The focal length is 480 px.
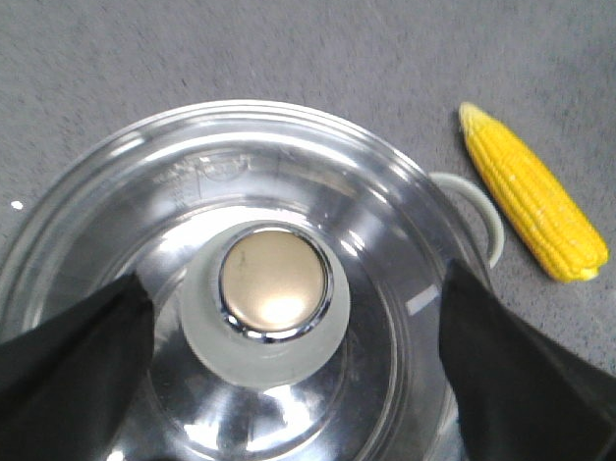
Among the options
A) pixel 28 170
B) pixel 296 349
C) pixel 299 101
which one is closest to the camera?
pixel 296 349

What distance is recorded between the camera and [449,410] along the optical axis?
9.85 inches

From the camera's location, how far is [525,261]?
1.365 feet

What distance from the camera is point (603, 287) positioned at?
418 millimetres

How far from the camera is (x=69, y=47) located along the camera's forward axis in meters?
0.431

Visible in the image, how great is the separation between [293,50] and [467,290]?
0.415 metres

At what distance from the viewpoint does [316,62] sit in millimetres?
467

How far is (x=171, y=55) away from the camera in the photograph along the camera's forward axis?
0.445m

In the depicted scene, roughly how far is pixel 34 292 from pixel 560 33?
1.877 ft

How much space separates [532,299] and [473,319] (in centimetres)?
34.1

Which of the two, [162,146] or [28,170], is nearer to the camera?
[162,146]

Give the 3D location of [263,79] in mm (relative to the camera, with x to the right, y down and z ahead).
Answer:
(-42, -142, 449)

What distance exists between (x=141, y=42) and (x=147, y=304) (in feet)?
1.328

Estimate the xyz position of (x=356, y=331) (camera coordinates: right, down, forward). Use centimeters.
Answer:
(2.9, 6.0, 28.9)

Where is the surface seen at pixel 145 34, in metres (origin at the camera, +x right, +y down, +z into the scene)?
(-0.153, -0.185, 0.450)

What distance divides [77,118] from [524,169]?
37.6 cm

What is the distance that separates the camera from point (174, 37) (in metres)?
0.454

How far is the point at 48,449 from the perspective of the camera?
0.246ft

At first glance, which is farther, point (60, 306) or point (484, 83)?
point (484, 83)

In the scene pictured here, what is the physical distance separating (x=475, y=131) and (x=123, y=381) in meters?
0.395

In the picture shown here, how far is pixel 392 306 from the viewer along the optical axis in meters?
0.291

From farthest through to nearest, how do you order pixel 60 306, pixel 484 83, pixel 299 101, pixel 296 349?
pixel 484 83 → pixel 299 101 → pixel 60 306 → pixel 296 349

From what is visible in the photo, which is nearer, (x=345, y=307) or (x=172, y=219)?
(x=345, y=307)
